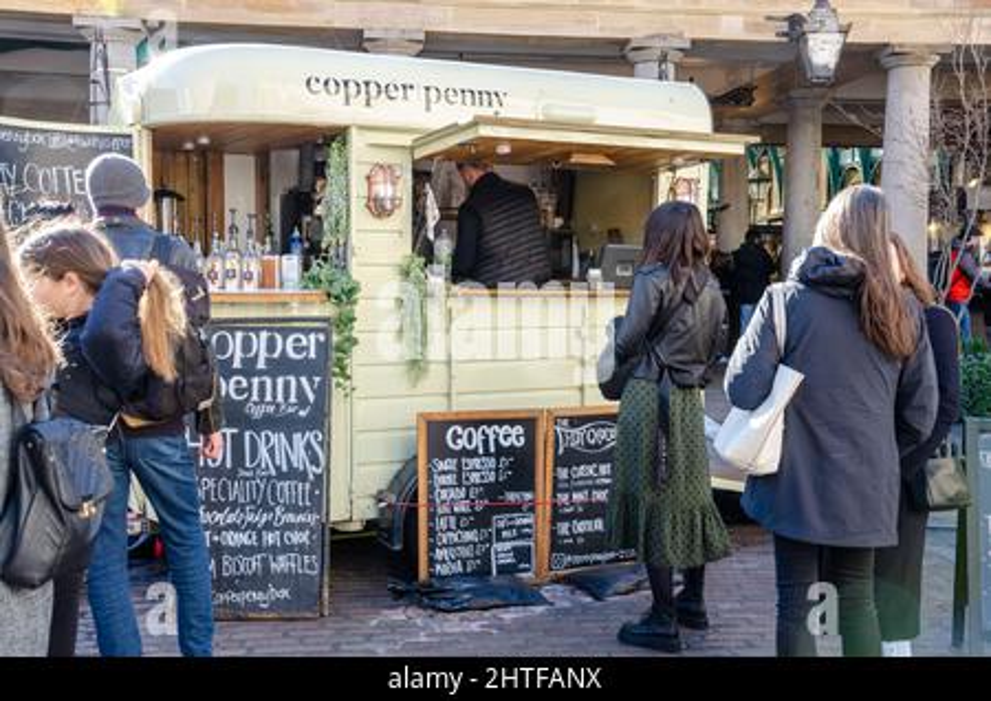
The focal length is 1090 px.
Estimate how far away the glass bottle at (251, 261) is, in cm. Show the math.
Opposite edges: (252, 239), (249, 290)
Actual size ≈ 27.5 cm
Size in pixels = √((252 - 249)² + (290 - 239)²) = 51 px
Depth = focal length × actual size / size in pixels = 1090 × 27.5 / 51 = 587.7 cm
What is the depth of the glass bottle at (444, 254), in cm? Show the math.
Opposite edges: (446, 229), (441, 278)
Actual size ≈ 27.6 cm
Size in pixels = √((446 - 441)² + (278 - 229)²) = 49 px
Depth = focal length × actual size / size in pixels = 1090 × 27.6 / 49 = 614.0 cm
